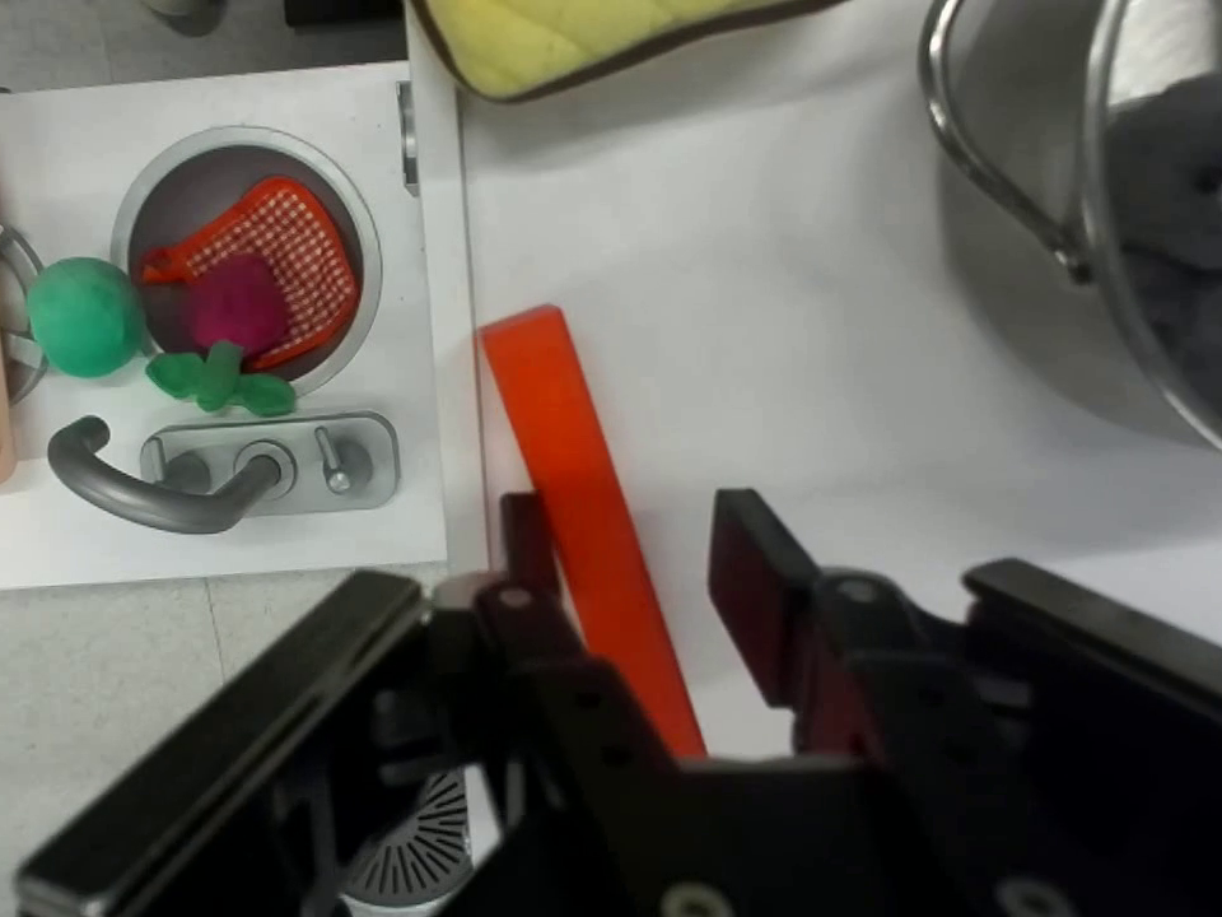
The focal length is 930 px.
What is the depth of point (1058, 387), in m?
0.192
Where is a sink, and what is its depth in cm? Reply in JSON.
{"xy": [187, 205], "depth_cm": 57.5}
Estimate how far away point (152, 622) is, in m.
1.069
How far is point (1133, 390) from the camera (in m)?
0.192
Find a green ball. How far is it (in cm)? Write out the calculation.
Position in the image: (85, 316)
Opposite edges: (68, 259), (103, 376)
Apparent size = √((103 - 68)² + (376 - 259)²) = 122 px
Physical size ≈ 6.6 cm
Depth = focal length × physical size / apparent size = 930 × 6.6 / 122 = 50.3 cm
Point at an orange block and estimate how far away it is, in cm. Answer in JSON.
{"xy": [558, 414], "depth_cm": 18.4}
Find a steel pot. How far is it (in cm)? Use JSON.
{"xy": [1171, 64], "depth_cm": 18.1}
